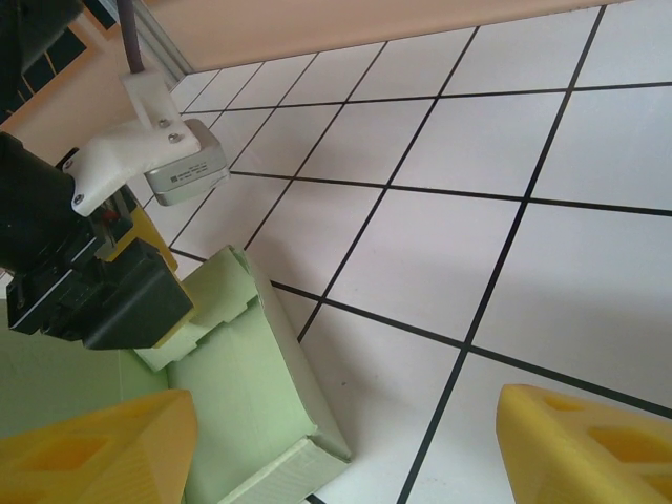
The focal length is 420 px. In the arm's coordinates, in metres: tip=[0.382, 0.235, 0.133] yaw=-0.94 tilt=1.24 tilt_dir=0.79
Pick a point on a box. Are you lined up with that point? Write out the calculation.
Box: at (271, 445)
Spot straight below the gripper: below the image
Offset right in the image ≈ -0.099 m
Offset up in the image ≈ 0.040 m
Image right, in the arm's axes = (cos(yaw), sin(yaw)) = (cos(-0.94), sin(-0.94)) = (0.590, -0.808)
Image up, in the arm's axes = (-sin(yaw), cos(yaw)) = (0.808, 0.590)
Move = offset right × image right + offset up × image up = -0.099 × (0.590, -0.808) + 0.040 × (0.808, 0.590) = (-0.026, 0.104) m
Goal = tip + move = (0.382, 0.235) + (-0.026, 0.104) = (0.356, 0.339) m
Length of the move = √((-0.026)² + 0.104²) = 0.107 m
Lined up (within 0.02 m)? 0.107 ≥ 0.02, so no
